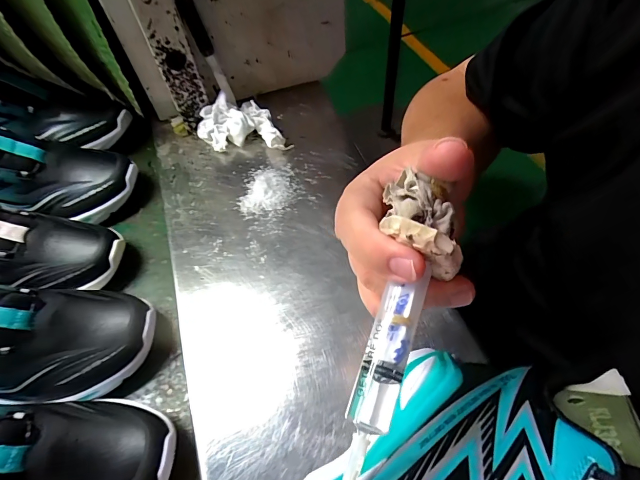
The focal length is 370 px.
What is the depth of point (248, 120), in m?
0.45
